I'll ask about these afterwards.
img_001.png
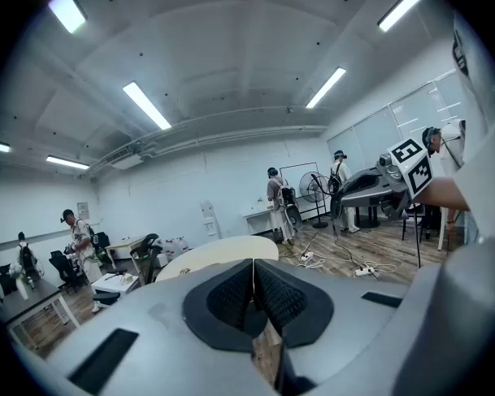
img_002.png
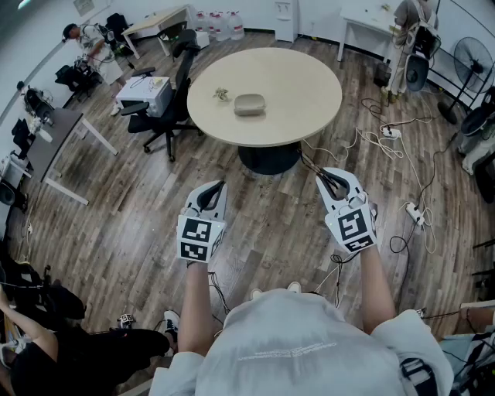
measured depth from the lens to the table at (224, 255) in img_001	97 cm
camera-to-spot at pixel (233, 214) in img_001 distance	323 cm
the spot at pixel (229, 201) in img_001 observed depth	322 cm
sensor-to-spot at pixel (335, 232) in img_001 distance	218 cm
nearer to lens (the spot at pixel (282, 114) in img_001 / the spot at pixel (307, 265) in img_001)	the spot at pixel (307, 265) in img_001
